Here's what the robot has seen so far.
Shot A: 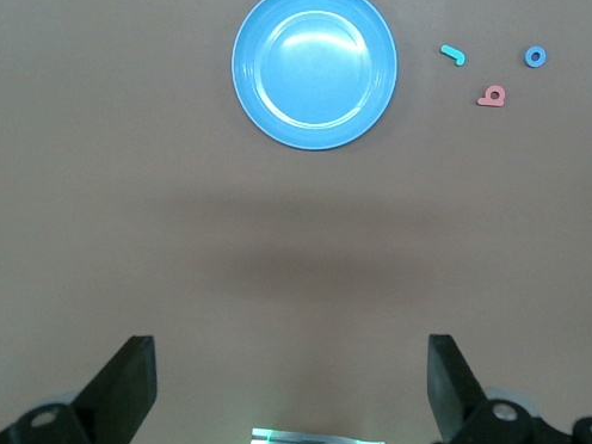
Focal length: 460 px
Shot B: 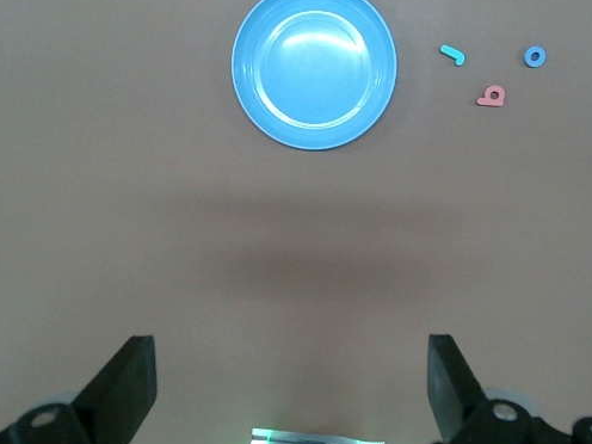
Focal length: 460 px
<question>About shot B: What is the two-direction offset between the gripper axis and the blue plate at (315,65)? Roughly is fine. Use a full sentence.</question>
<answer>To face the blue plate at (315,65) head-on, the hand should translate 1 millimeter right and 155 millimeters up.</answer>
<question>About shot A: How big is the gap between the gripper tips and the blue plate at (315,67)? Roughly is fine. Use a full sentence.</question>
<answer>The Euclidean distance from the gripper fingertips to the blue plate at (315,67) is 447 millimeters.</answer>
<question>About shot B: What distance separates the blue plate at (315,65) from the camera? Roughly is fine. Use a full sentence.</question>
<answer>The distance from the camera to the blue plate at (315,65) is 569 millimeters.</answer>
